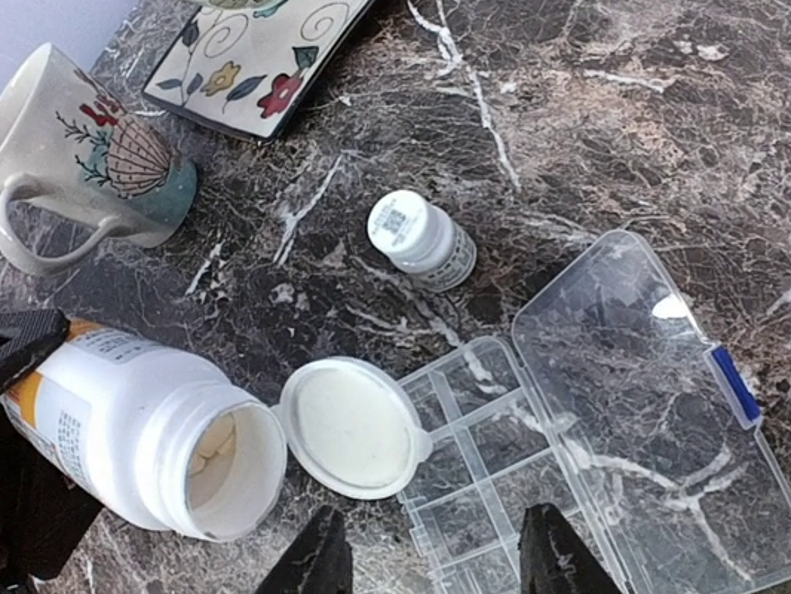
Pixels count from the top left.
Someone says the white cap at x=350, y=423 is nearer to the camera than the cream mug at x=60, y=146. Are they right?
yes

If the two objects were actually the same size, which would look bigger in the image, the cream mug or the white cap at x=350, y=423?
the white cap

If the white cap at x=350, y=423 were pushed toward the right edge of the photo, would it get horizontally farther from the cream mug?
yes

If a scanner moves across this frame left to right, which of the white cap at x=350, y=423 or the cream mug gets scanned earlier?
the cream mug

